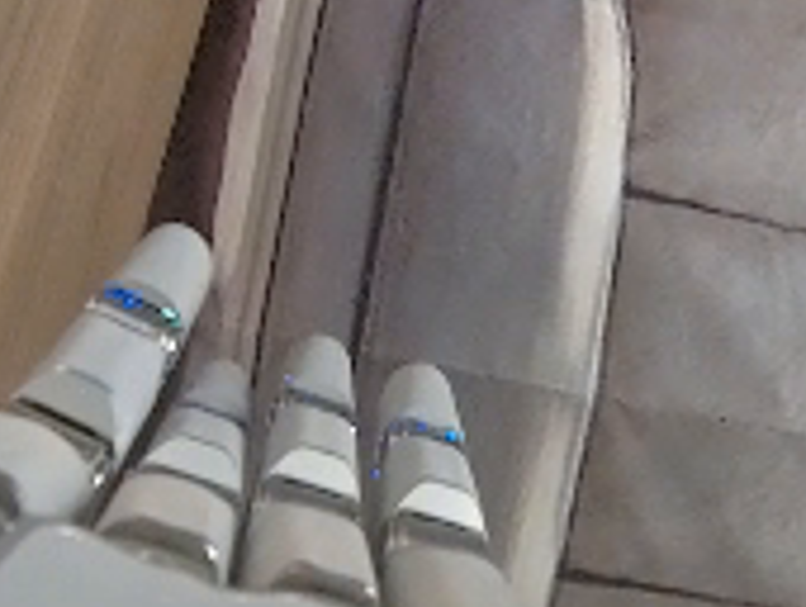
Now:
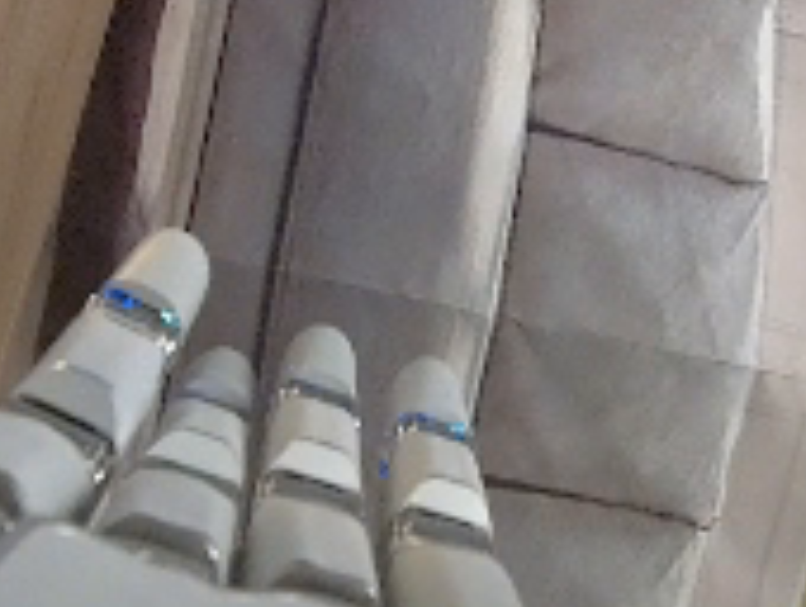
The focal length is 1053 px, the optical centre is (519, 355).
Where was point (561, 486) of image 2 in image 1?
[670, 581]
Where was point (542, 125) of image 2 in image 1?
[640, 190]
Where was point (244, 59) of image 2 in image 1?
[322, 130]
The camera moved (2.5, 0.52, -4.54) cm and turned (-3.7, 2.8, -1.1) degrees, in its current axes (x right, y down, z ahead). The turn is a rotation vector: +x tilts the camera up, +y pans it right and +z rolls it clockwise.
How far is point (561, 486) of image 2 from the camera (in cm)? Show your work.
In image 1: (670, 581)
Lens distortion: small, but non-square pixels can throw off triangulation
Depth by eye ≈ 59.4 cm
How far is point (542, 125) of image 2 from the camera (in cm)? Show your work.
In image 1: (640, 190)
Lens distortion: small, but non-square pixels can throw off triangulation
Depth by eye ≈ 58.3 cm
